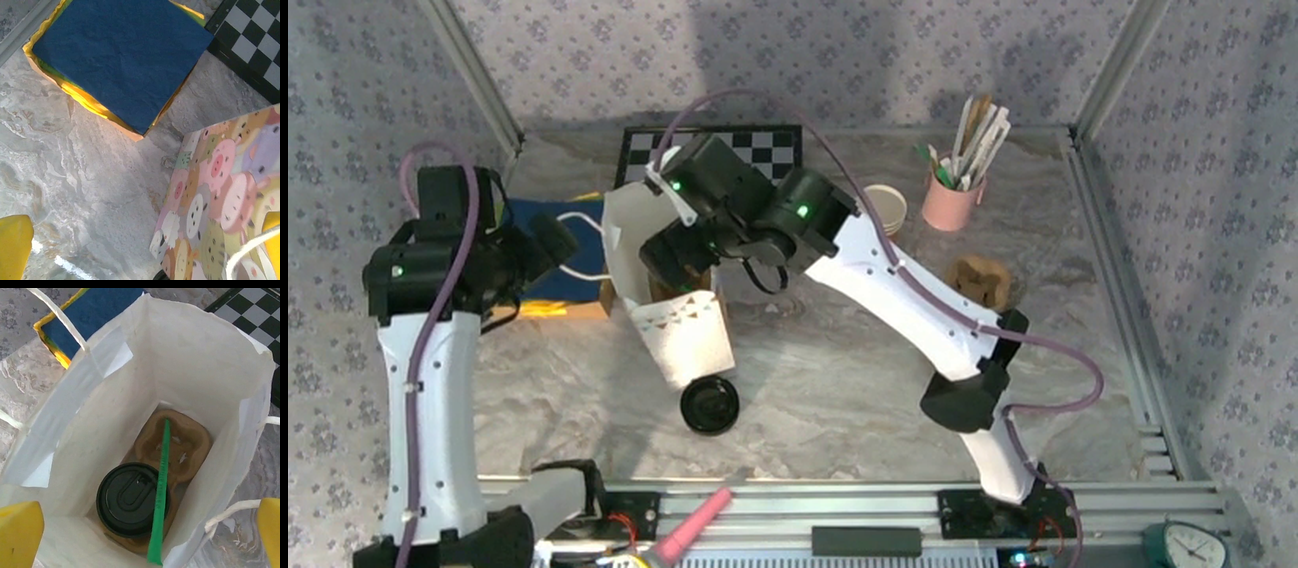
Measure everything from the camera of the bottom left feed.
The gap from the gripper tips to the white paper bag at <196, 351> is around 17.9 cm.
The gap from the gripper tips to the brown pulp carrier at <182, 439> is around 32.1 cm.
The gap from the gripper tips to the takeout coffee at <129, 499> is around 19.3 cm.
The gap from the gripper tips to the green straw at <160, 487> is around 18.9 cm.
